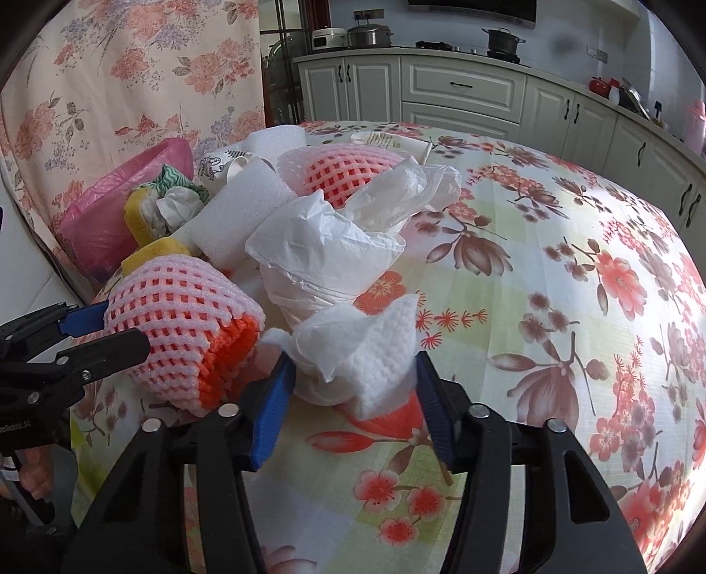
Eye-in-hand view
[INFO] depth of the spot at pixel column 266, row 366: 0.146 m
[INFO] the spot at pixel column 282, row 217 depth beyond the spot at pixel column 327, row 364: 0.049 m
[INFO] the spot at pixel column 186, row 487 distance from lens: 0.103 m
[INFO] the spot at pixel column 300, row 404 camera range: 0.137 m
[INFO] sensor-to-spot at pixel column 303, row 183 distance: 0.199 m
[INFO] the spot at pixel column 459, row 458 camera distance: 0.063 m
